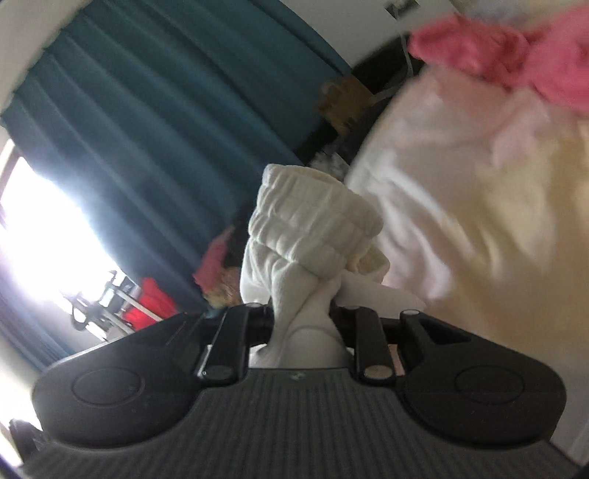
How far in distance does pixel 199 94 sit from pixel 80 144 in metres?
0.762

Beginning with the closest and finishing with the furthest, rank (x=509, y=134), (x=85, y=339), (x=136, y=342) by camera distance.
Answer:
(x=136, y=342)
(x=509, y=134)
(x=85, y=339)

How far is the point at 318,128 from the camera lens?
1.372 meters

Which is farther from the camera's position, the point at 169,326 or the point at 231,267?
the point at 231,267

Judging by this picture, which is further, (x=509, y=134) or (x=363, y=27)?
(x=363, y=27)

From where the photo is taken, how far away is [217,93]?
1.216m

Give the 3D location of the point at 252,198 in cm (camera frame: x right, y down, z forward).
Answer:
(-23.7, -16.9, 136.0)

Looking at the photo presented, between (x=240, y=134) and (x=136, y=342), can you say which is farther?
(x=240, y=134)

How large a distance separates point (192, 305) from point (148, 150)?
871 millimetres

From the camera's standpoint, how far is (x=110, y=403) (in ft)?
0.130

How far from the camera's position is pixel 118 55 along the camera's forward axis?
1044 mm

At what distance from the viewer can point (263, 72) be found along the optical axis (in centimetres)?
125.4

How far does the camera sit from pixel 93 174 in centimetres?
117.9

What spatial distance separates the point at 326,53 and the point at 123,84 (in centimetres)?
113.6

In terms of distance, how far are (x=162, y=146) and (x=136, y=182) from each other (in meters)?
0.237

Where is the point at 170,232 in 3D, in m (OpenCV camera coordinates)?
(-0.681, 0.004, 1.340)

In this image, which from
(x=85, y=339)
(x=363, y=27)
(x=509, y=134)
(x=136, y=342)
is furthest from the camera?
(x=85, y=339)

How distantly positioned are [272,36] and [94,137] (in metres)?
1.129

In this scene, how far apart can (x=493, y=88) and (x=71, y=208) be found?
6.210 ft

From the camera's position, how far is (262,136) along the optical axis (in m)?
1.323

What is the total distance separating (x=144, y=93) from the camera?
1149 mm

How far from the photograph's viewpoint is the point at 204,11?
1.081 m

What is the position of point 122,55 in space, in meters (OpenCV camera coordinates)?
(-0.997, -0.992, 1.048)
